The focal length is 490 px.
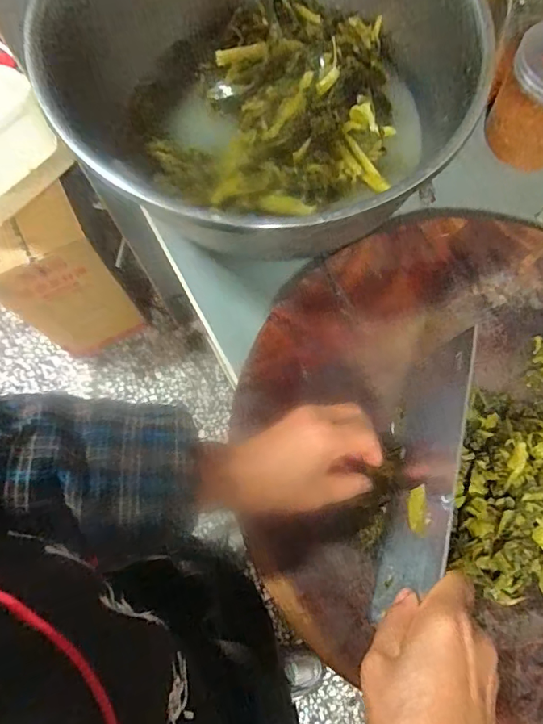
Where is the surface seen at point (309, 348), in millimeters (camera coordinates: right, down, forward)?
(37, -10, 445)

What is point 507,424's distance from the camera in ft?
1.289

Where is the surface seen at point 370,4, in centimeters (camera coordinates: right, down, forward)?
(11.5, -38.9, 56.4)

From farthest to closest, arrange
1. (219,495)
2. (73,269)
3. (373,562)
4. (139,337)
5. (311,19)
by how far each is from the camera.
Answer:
(139,337)
(73,269)
(311,19)
(373,562)
(219,495)

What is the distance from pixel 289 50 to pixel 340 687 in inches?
43.80

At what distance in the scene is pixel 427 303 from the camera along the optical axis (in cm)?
44.9

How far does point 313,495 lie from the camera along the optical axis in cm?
35.3

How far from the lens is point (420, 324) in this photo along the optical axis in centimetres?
44.5

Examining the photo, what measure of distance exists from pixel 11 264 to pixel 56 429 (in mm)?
723

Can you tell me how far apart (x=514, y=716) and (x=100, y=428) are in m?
0.361

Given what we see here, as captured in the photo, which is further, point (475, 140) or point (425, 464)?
point (475, 140)

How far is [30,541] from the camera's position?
279 mm

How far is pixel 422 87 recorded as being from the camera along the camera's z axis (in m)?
0.626

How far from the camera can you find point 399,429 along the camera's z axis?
1.333 feet

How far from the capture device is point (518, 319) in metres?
0.437

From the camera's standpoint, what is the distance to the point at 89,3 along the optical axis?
0.567 meters

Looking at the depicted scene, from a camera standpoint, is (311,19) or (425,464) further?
(311,19)

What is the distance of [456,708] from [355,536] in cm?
17.8

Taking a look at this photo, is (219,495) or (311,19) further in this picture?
(311,19)

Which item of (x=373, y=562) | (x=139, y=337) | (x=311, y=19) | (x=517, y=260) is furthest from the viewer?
(x=139, y=337)

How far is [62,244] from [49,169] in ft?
0.407

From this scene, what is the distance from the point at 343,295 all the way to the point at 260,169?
0.143 metres

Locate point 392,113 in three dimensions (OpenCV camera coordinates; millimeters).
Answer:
(133, -260, 532)
